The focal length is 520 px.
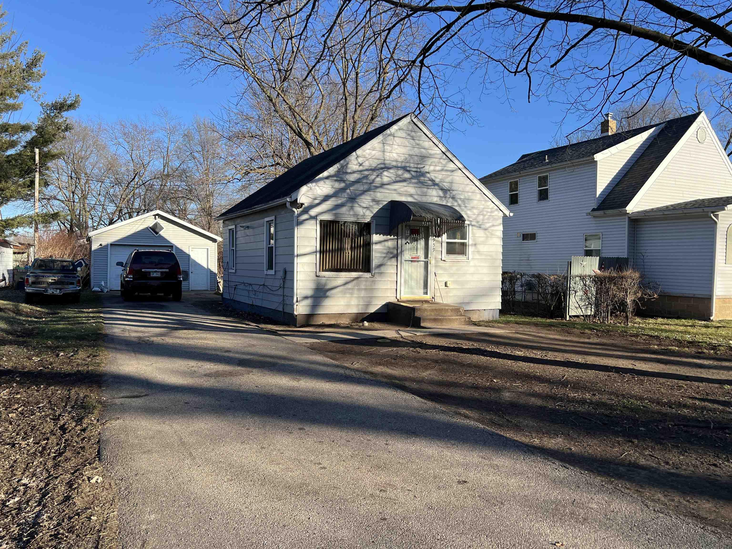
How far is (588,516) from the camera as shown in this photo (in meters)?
3.41

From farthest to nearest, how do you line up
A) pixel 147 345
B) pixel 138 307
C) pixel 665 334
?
1. pixel 138 307
2. pixel 665 334
3. pixel 147 345

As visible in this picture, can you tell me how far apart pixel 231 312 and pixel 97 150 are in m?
36.4

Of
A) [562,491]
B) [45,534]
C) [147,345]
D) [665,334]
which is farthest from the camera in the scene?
[665,334]

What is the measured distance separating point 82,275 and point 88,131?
2311cm

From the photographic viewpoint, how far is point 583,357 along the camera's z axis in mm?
9195

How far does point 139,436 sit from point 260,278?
1017 cm

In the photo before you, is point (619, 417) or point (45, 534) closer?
point (45, 534)

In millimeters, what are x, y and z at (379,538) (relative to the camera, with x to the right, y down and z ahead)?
(82, 1554, 3055)

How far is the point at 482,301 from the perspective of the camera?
14.5 metres

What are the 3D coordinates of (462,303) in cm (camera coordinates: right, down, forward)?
(263, 80, 1420)

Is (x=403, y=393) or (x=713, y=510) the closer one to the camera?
(x=713, y=510)

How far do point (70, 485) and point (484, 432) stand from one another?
3.58m

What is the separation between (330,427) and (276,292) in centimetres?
860

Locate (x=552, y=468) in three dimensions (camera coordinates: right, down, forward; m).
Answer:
(1.52, 1.58, 4.23)

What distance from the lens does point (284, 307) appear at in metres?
13.0

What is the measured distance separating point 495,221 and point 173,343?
9.13 meters

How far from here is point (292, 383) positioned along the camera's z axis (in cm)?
696

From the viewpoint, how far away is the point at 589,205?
20453 mm

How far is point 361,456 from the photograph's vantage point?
4418 millimetres

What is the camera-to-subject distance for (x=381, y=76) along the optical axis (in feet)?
28.5

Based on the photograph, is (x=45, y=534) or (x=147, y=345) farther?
(x=147, y=345)

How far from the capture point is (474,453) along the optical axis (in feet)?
14.9
